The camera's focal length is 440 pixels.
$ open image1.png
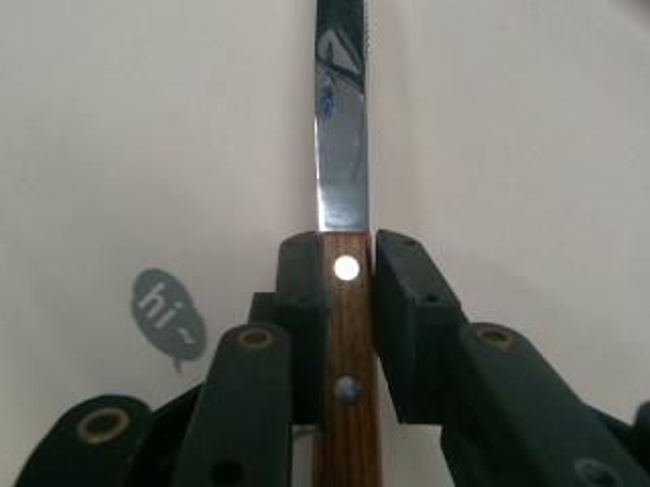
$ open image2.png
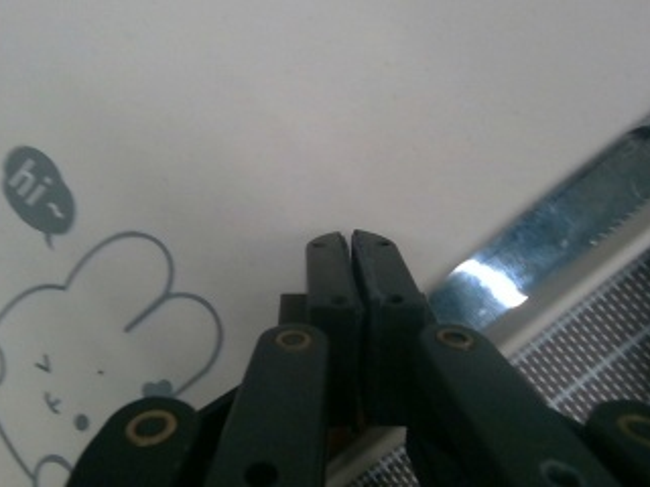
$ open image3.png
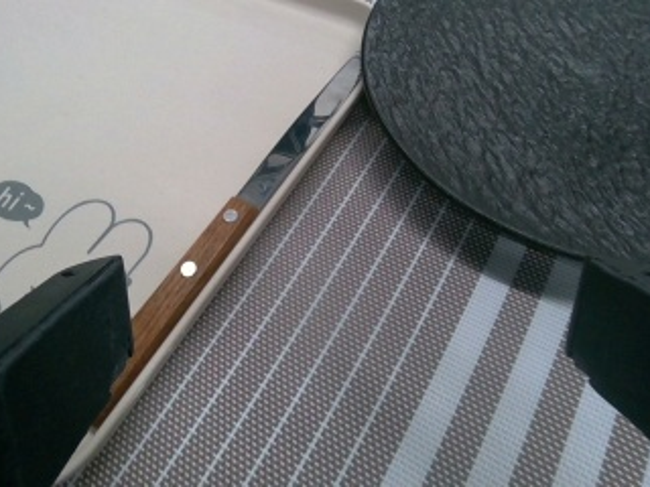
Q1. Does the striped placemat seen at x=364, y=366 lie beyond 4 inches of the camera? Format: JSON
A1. {"result": true}

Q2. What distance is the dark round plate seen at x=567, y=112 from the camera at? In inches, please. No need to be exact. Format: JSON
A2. {"result_in": 8}

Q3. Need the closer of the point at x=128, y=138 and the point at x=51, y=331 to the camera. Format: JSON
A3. {"result": "point at x=51, y=331"}

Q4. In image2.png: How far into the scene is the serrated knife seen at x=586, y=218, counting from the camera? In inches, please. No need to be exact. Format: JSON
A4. {"result_in": 4}

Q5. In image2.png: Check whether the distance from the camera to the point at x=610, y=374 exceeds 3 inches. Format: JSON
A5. {"result": true}

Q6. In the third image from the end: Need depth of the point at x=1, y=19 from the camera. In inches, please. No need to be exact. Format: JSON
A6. {"result_in": 6}

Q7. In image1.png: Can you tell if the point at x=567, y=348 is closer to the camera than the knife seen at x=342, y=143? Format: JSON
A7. {"result": false}

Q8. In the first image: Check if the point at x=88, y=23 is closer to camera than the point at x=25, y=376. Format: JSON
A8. {"result": false}

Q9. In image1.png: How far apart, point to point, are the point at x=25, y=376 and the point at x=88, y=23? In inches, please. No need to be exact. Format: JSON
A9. {"result_in": 5}

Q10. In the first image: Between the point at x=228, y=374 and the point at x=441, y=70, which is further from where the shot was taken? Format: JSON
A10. {"result": "point at x=441, y=70"}

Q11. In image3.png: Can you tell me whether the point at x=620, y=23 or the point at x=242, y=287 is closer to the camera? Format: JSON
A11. {"result": "point at x=242, y=287"}

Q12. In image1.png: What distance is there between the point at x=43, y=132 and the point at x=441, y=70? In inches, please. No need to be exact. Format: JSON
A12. {"result_in": 5}

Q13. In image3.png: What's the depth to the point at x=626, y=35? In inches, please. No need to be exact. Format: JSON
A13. {"result_in": 9}

